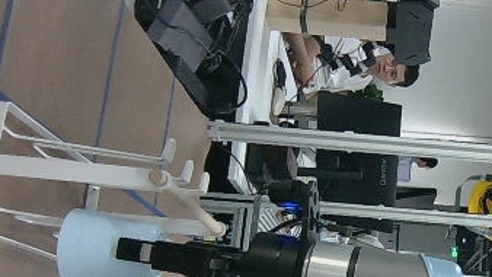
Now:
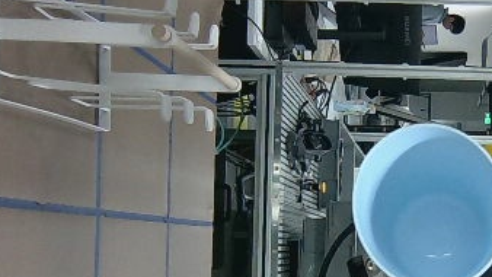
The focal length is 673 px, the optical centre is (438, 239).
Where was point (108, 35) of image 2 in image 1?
[98, 176]
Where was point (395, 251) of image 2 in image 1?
moved
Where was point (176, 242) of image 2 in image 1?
out of view
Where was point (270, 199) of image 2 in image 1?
out of view
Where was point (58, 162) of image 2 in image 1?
out of view
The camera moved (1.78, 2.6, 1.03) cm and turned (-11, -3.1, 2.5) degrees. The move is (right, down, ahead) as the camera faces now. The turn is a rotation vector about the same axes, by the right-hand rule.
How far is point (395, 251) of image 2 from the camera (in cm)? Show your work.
Match in image 1: it moved, so can't triangulate
Depth ≈ 43.4 cm
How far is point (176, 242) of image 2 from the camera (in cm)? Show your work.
Match in image 1: out of view, so can't triangulate
Depth ≈ 113.2 cm
